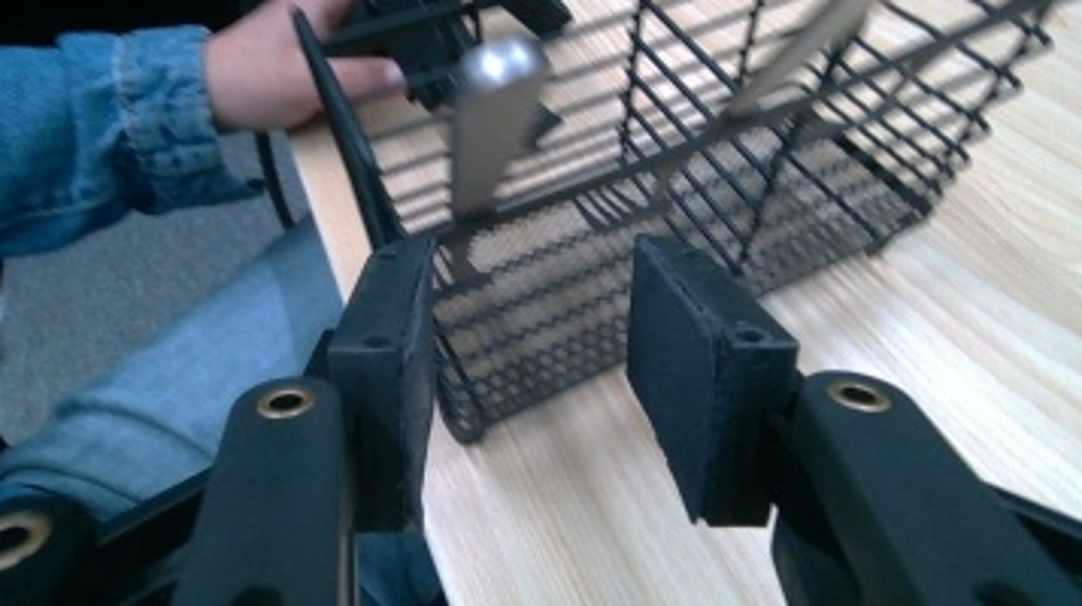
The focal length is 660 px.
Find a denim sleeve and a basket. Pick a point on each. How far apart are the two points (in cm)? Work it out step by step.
Denim sleeve: at (10, 143), depth ≈ 31.1 cm
Basket: at (850, 201), depth ≈ 28.6 cm
Gap in the image plane ≈ 38.6 cm
Depth gap = 31.1 - 28.6 = 2.5 cm
Distance = √(gap in the image plane² + depth gap²) = √(38.6² + 2.5²) = 38.7 cm
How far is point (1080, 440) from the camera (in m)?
0.221
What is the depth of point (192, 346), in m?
0.366
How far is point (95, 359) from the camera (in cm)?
106.2
